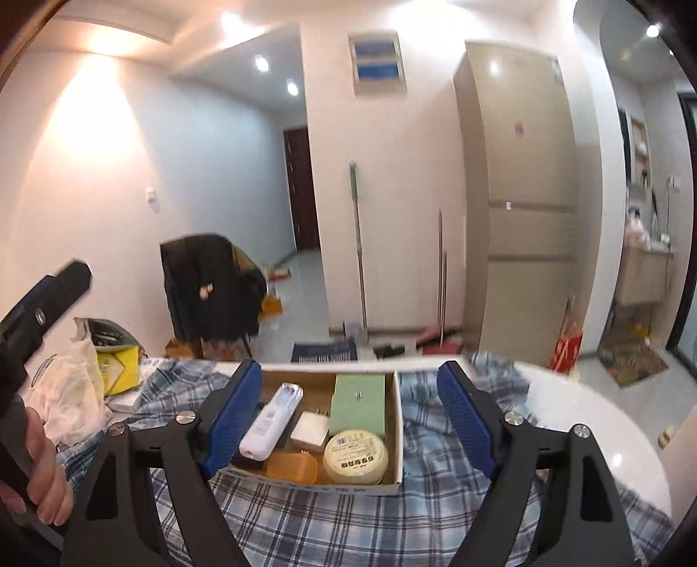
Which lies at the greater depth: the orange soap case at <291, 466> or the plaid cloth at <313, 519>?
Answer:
The orange soap case.
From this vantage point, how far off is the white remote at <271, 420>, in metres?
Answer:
Roughly 0.305 m.
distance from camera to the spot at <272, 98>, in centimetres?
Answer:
Roughly 284.5 cm.
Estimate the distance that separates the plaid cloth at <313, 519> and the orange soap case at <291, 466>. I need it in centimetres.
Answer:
Roughly 7.2 cm.
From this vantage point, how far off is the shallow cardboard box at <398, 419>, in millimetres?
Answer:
Roughly 298 mm.
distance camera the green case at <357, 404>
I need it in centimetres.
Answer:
Roughly 32.9 cm.
